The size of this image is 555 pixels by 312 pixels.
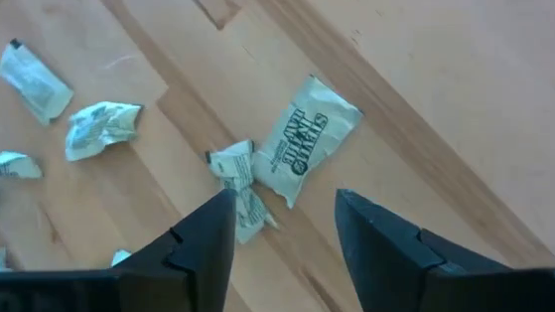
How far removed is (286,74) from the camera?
16.5cm

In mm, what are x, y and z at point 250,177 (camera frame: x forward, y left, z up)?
(166, 14, -11)

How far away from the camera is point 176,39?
0.182 m

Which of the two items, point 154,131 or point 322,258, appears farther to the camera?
point 154,131

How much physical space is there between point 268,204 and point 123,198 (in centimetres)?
9.5

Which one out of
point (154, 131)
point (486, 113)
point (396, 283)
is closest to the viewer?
point (396, 283)

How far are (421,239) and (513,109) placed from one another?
0.329ft

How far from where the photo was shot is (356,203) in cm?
9.6

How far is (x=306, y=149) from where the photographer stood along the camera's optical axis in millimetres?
162

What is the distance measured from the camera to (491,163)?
0.140 m

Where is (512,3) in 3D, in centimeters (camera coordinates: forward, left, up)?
(13.6, -9.7, 6.3)

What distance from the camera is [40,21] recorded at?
0.211 m

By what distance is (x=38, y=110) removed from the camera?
208 millimetres

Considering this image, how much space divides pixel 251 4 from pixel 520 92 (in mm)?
130

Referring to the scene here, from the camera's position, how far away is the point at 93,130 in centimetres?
19.0

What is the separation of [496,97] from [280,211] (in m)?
0.109

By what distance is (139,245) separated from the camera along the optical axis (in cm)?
19.4

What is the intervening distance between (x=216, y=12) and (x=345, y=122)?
3.64 inches

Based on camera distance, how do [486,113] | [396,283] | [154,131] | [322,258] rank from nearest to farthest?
[396,283]
[486,113]
[322,258]
[154,131]

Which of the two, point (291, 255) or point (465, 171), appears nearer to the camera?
point (465, 171)

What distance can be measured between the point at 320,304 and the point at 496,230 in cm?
8.7

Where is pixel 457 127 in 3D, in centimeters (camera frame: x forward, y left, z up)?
(14.4, -7.8, 1.2)

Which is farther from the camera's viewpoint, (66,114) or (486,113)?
(66,114)
